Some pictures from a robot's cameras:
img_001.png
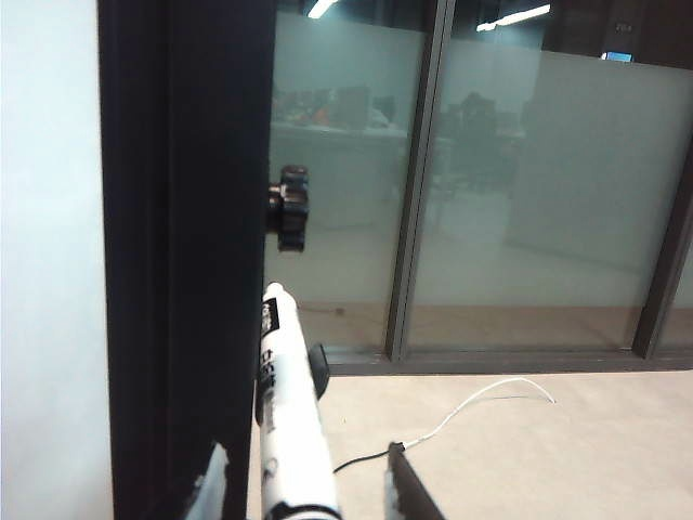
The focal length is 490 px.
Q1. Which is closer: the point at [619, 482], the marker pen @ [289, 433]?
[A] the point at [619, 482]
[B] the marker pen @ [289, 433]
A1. [B] the marker pen @ [289, 433]

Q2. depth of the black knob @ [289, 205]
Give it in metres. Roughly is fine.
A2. 0.1 m

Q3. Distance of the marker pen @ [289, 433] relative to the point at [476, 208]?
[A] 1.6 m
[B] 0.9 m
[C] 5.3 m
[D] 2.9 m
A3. [A] 1.6 m

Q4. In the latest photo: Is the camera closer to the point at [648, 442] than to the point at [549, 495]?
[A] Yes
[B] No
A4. [B] No

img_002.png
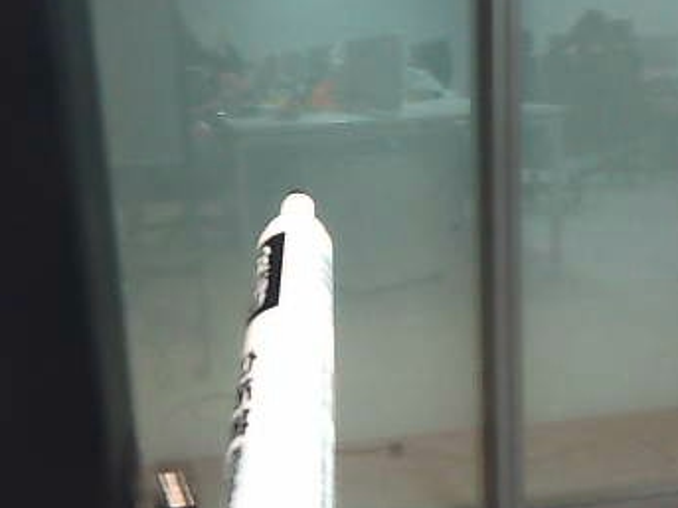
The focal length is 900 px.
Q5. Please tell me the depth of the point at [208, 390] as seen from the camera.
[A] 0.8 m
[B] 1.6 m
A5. [B] 1.6 m

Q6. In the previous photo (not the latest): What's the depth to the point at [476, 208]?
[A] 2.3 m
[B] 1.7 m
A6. [B] 1.7 m

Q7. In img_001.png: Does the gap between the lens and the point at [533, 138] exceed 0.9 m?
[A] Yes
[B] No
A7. [A] Yes

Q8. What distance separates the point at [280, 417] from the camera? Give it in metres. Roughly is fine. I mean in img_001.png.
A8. 0.1 m

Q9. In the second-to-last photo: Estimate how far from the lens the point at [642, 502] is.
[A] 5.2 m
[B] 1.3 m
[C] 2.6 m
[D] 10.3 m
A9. [B] 1.3 m

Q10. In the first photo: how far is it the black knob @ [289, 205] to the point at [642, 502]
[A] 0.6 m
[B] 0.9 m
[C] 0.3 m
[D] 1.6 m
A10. [D] 1.6 m

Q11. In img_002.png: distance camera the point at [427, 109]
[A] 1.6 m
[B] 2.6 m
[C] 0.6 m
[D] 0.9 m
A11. [A] 1.6 m

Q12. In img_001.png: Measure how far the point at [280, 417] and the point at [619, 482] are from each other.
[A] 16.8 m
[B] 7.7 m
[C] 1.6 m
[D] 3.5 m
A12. [C] 1.6 m

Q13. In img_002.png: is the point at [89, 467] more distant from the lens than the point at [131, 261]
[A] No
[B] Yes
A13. [A] No

